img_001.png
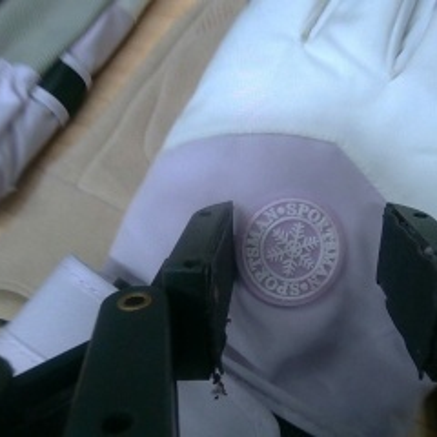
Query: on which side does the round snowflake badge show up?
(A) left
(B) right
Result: (B) right
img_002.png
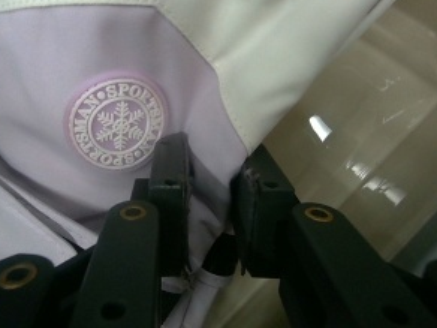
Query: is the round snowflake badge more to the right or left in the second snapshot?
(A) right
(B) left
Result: (B) left
